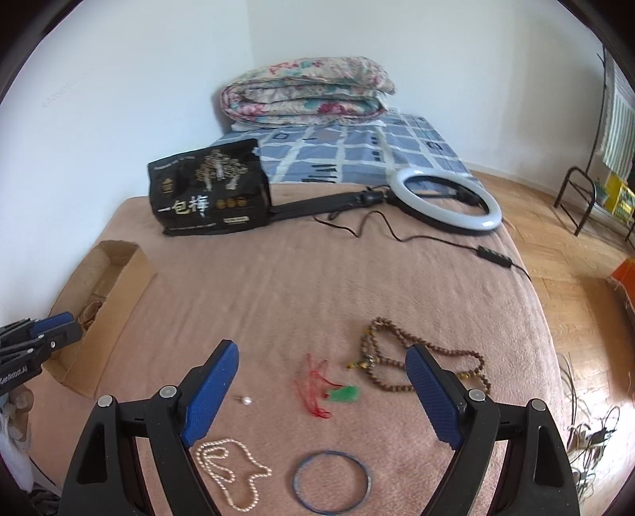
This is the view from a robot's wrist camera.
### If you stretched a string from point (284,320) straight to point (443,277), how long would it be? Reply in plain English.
My estimate is 225 millimetres.

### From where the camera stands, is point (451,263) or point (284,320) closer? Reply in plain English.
Point (284,320), I think.

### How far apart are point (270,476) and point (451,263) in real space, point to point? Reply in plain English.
Around 360 millimetres.

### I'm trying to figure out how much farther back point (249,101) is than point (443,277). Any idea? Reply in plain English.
My estimate is 520 millimetres.

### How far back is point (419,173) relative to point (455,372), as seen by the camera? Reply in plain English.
Looks like 279 millimetres.

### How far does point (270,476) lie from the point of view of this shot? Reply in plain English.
168 millimetres from the camera.

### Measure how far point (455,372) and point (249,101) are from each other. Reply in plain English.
I get 1153 millimetres.

